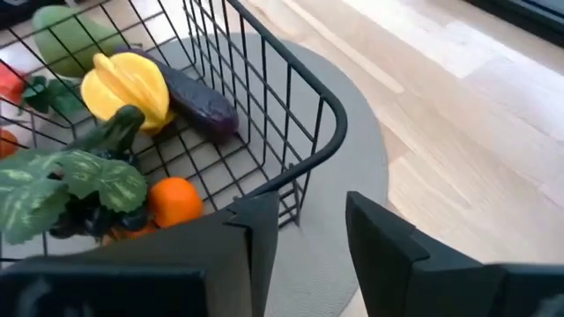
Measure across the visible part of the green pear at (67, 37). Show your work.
True span ≈ 5.8 cm
Edges: (42, 57), (91, 19)
Span in the image = √((91 − 42)² + (57 − 19)²) = 62 px
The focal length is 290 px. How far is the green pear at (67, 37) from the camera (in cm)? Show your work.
Distance from the camera = focal length × true span / span in the image = 290 × 5.8 / 62 = 27.1 cm
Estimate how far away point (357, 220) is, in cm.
8.8
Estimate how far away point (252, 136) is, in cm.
26.0
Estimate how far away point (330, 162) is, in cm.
23.9
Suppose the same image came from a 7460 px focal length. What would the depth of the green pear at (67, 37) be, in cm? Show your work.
Distance from the camera = focal length × true span / span in the image = 7460 × 5.8 / 62 = 697.9 cm
